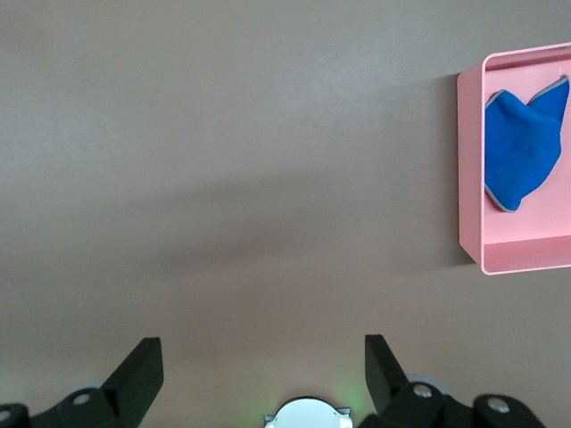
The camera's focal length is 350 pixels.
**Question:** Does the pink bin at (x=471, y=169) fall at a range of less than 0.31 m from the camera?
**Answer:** Nope.

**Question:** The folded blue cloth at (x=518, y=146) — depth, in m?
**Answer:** Roughly 0.541 m.

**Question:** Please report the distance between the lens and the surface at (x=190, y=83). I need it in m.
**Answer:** Roughly 0.577 m.

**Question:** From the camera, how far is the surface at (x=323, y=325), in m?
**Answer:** Roughly 0.681 m.

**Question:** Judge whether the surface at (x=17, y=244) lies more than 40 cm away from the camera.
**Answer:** Yep.

